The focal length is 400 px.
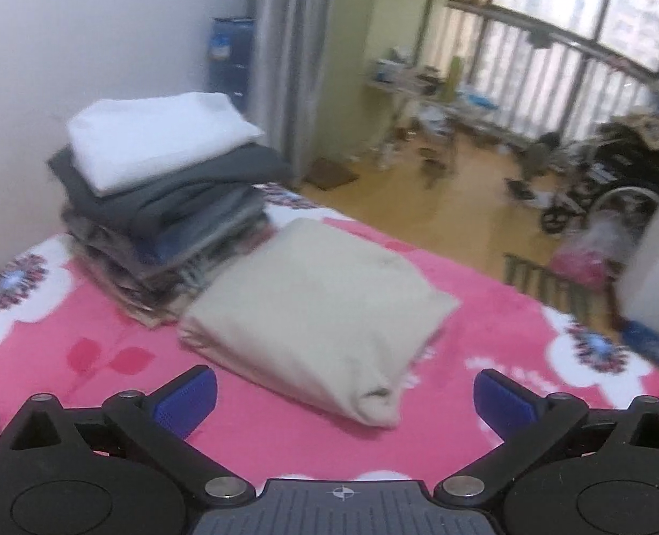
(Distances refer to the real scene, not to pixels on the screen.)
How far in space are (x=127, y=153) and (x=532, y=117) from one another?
2671 mm

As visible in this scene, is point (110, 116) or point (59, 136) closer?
point (110, 116)

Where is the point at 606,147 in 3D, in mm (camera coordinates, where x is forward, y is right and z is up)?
(1378, 1187, 531)

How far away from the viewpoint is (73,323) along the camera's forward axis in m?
0.409

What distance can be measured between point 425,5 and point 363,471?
7.305ft

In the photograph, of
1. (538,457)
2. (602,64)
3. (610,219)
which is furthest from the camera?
(602,64)

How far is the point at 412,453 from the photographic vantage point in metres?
0.360

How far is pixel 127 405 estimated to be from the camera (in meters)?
0.085

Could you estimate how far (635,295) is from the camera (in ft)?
3.825

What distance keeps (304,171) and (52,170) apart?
1.314 meters

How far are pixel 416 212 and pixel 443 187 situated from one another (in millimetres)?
344

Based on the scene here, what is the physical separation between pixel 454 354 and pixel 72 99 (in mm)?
1184

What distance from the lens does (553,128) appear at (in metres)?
2.293

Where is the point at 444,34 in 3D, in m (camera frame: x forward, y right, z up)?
(2.357, 0.770, 1.614)

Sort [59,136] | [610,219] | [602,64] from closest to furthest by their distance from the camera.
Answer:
[59,136]
[610,219]
[602,64]

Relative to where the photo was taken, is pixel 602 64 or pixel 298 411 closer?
pixel 298 411

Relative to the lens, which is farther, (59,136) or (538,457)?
(59,136)

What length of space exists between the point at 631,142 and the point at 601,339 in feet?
4.217

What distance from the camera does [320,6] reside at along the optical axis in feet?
4.068

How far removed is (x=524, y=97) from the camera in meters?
2.303

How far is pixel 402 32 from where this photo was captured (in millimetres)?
1757

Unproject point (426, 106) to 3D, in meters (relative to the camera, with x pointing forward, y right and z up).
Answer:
(2.484, 0.637, 1.082)

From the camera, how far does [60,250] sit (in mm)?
494
